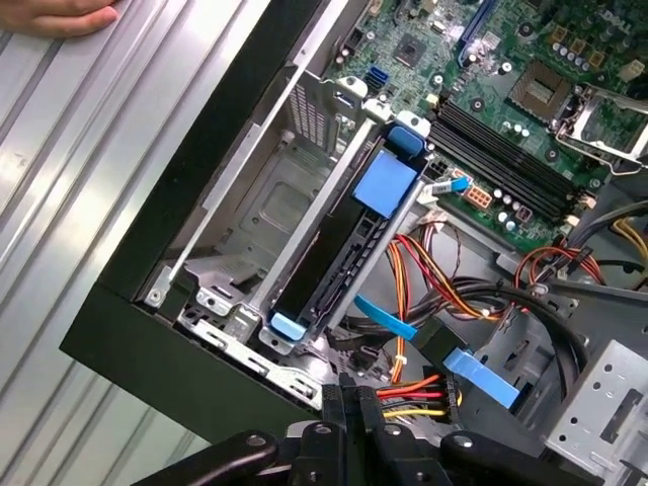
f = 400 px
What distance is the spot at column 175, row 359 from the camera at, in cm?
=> Approximately 18cm.
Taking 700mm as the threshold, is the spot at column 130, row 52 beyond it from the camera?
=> No.
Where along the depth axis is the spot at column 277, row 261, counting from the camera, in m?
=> Approximately 0.19m.
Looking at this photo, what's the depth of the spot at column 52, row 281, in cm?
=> Approximately 35cm.
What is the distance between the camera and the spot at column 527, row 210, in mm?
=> Approximately 326mm.
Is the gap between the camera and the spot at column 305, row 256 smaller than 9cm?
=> No.
